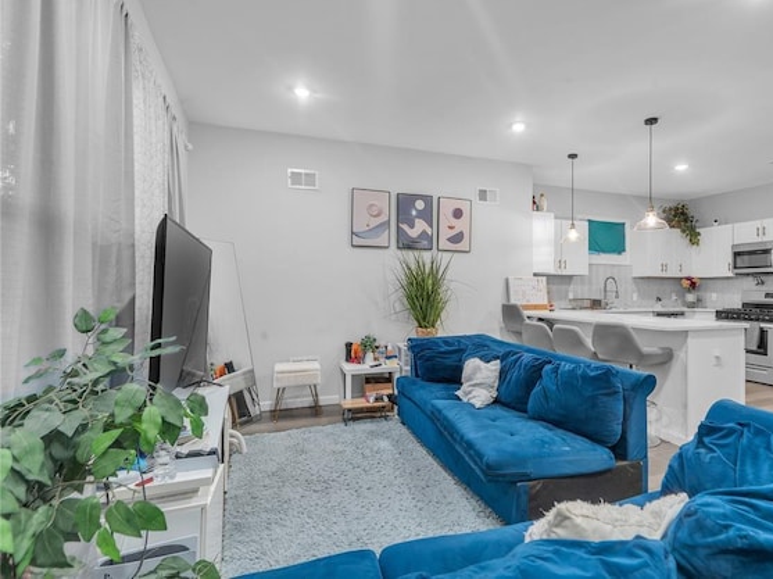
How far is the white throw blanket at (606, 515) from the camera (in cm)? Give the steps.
Edges: (529, 527), (677, 515)
Actual span: about 33.6 cm
Apparent span = sqrt((677 - 529)^2 + (527 - 515)^2) = 148 px
Focal length: about 430 px
Depth = focal length * actual span / apparent span = 430 * 33.6 / 148 = 97.6 cm
